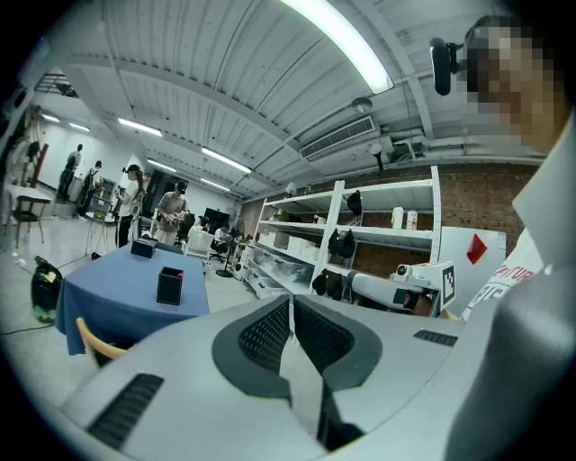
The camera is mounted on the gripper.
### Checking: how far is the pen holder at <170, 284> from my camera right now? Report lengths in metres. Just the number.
0.376

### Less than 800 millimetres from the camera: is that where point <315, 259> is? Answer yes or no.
No

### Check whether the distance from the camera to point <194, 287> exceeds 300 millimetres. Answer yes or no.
Yes

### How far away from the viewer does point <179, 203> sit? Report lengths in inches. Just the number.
79.1

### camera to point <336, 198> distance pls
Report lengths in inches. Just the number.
57.2

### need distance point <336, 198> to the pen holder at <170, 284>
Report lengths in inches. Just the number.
60.6

